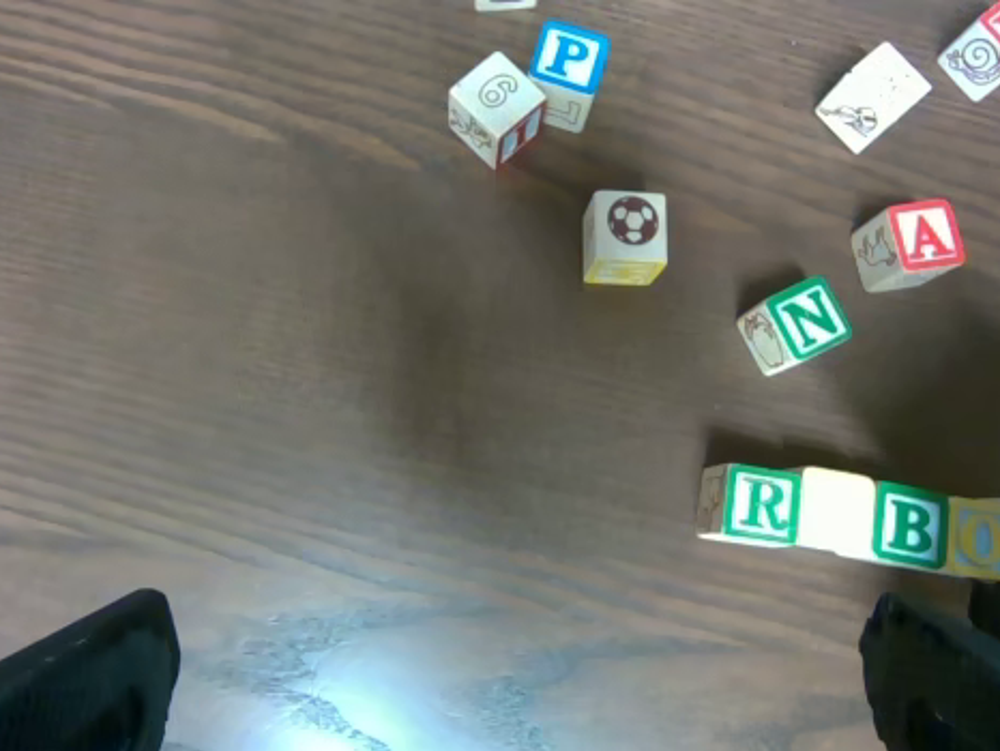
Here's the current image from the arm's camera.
Gripper-view vertical move to the blue-lettered cube seen at (574, 50): up
Tool tip up/down in camera frame to the pale yellow-faced cube seen at (625, 215): up
the blue-lettered cube seen at (574, 50) offset left or right (centimetres; positive means right): 2.6
the red-lettered cube seen at (906, 245) side relative to gripper (left/right): right
